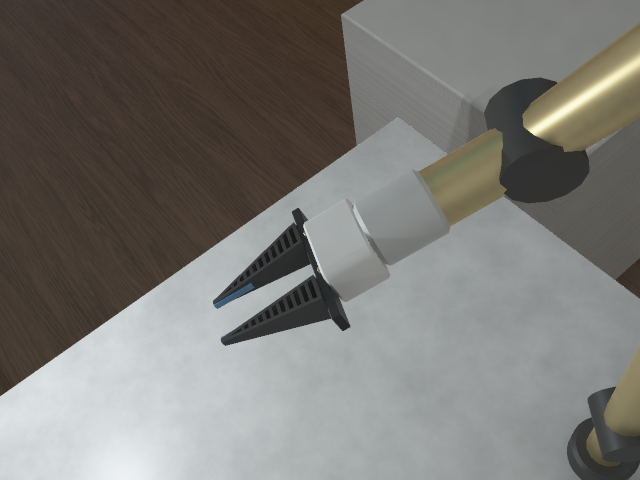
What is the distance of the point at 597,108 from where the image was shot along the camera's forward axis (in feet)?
1.134

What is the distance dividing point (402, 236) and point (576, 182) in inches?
4.28

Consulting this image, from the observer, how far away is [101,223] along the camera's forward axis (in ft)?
6.981

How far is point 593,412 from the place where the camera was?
65.1 cm

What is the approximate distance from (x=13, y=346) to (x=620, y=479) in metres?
1.697

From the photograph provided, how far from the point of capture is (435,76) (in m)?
1.207

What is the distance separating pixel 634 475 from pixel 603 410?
13.5 centimetres

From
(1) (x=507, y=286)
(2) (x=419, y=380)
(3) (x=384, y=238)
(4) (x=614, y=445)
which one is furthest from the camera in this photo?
(1) (x=507, y=286)

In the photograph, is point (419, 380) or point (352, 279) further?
point (419, 380)

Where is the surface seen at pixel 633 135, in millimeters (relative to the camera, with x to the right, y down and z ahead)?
(530, -177, 1151)

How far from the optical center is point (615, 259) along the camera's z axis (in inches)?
64.81

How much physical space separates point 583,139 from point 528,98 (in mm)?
50

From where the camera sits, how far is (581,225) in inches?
50.57

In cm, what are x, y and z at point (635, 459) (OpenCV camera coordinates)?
(29.9, 20.8, 64.4)

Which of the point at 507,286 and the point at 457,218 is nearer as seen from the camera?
the point at 457,218

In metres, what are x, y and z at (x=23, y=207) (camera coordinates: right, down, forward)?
(-0.962, -0.105, 2.207)

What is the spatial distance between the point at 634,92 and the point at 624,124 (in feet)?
0.097

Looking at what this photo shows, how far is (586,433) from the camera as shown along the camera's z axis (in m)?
0.713

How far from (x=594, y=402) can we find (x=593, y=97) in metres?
0.401

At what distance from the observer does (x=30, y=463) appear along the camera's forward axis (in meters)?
0.809

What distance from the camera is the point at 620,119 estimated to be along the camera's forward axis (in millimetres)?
345

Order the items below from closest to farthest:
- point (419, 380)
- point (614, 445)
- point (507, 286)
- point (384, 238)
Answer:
point (384, 238)
point (614, 445)
point (419, 380)
point (507, 286)

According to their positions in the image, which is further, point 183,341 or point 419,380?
point 183,341
